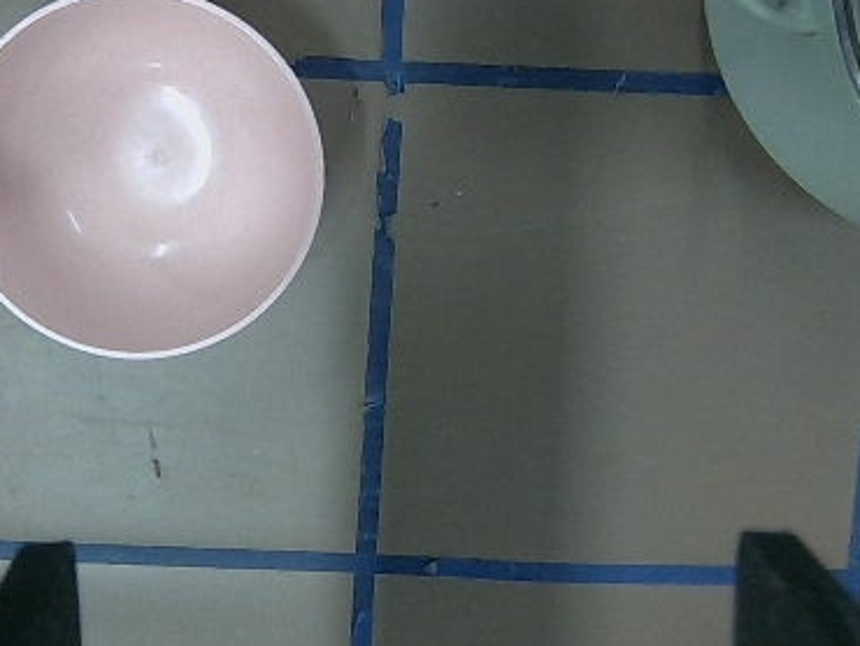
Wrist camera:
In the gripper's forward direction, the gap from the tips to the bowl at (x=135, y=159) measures 33.3 centimetres.
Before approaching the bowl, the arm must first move 9.4 centimetres to the left and 3.2 centimetres up.
